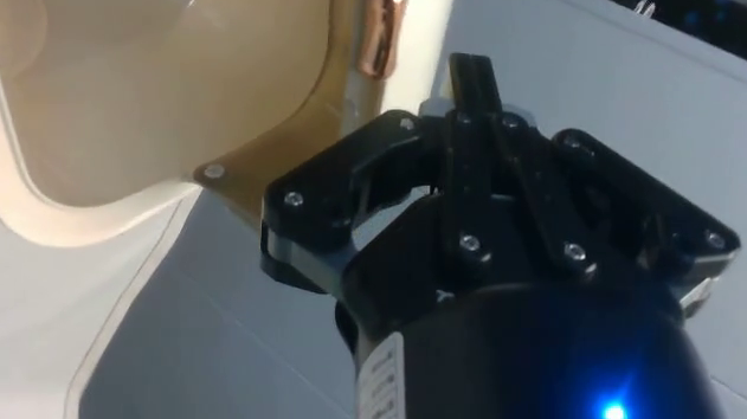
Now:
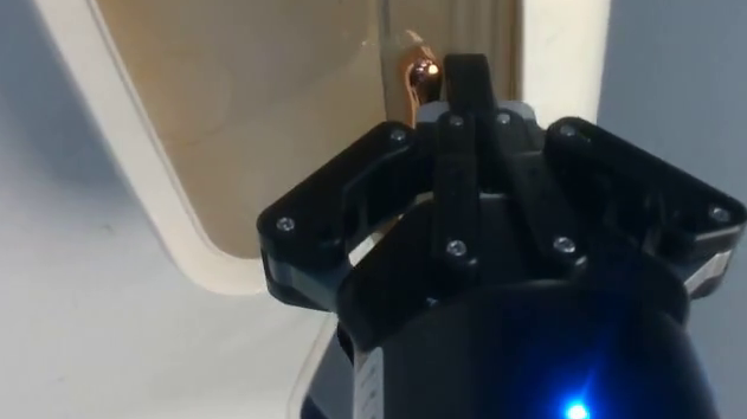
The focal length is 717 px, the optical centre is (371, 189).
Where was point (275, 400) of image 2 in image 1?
[53, 389]
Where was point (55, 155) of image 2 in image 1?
out of view
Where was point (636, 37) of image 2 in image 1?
hidden
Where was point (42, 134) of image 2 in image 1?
out of view
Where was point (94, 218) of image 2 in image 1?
out of view
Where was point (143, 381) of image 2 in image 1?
out of view
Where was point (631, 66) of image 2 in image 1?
hidden
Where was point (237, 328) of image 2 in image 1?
[19, 305]
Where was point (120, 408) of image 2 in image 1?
out of view
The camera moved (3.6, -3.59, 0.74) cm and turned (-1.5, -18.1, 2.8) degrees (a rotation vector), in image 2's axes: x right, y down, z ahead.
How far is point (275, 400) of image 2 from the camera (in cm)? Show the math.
In image 1: (53, 389)
Lens distortion: small
Without the rotation = (53, 389) rotated by (1.5, 18.1, -2.8) degrees = (308, 363)
Parallax in y = 363 - 400 = -37 px
Pixels from centre = 363 - 189 = 174 px
Depth = (focal length * move down - pixels from centre * move ahead) / parallax = (717 * (-3.59) - 174 * 0.74) / (-37) = (-2574.03 - 128.76) / (-37) = -2702.79 / (-37) = 73.0 cm
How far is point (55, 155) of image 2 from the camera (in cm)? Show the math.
In image 1: out of view, so can't triangulate
Depth by eye: about 45.0 cm
